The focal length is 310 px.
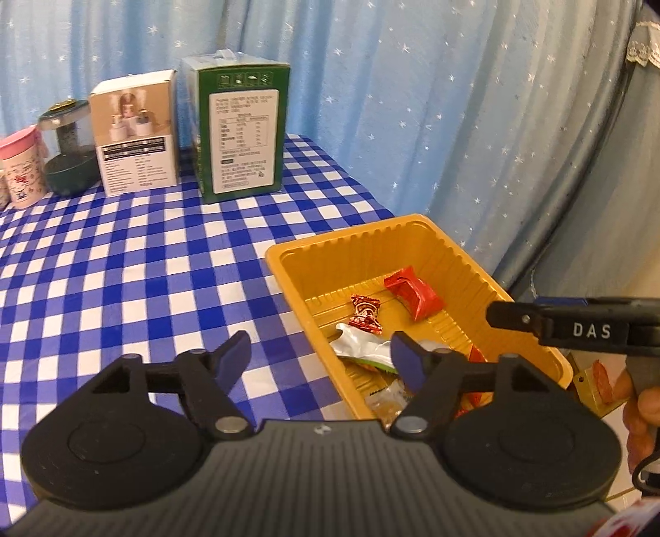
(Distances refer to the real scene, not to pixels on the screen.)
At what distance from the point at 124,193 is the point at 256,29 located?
17.40 inches

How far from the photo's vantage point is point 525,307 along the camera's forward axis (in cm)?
16.9

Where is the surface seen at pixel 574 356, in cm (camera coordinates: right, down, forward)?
(111.2, 41.7, 96.0)

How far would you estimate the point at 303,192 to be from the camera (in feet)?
1.605

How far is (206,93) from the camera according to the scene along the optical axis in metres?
0.324

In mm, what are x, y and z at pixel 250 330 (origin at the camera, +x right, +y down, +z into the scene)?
(-70, 68, 292)

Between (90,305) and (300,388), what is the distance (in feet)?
0.812

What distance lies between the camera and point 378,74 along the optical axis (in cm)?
64.8

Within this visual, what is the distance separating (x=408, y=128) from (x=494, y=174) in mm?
336

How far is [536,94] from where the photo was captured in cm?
64.9

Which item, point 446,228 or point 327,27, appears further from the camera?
point 446,228

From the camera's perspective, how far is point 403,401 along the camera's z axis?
233mm

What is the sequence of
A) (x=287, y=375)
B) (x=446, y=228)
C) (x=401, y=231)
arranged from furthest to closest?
(x=446, y=228), (x=401, y=231), (x=287, y=375)

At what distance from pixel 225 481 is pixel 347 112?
0.798m

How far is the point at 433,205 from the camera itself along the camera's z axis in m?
1.003

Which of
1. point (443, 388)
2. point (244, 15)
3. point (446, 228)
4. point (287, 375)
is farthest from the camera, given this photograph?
point (446, 228)

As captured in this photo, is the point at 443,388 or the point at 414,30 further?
the point at 414,30

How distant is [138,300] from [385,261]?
0.944 feet

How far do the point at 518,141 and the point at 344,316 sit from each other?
847 mm

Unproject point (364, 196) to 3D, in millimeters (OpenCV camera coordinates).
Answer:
(71, -106, 497)

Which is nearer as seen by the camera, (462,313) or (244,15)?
(462,313)

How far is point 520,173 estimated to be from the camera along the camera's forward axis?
0.825m

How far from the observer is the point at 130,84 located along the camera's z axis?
0.333m
